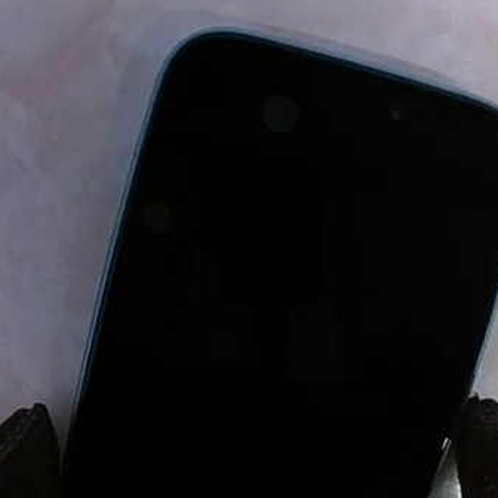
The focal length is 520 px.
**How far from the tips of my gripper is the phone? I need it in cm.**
around 4.0 cm

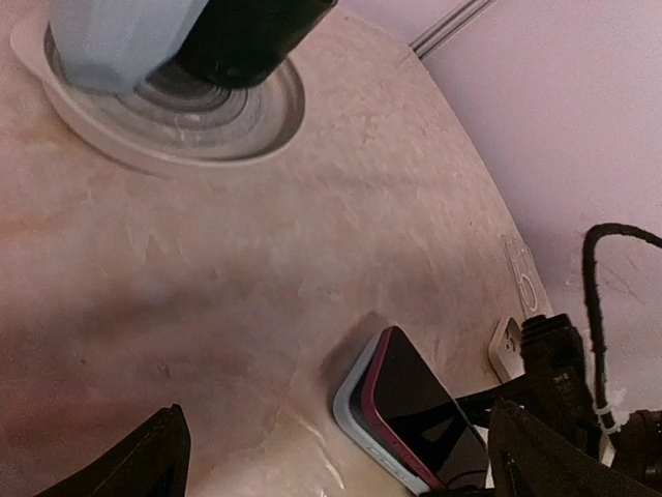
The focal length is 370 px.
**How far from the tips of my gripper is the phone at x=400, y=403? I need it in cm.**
around 9.9 cm

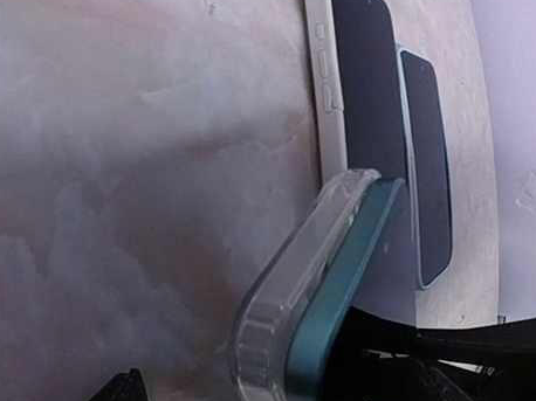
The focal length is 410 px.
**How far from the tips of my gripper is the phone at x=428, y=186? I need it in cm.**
around 18.7 cm

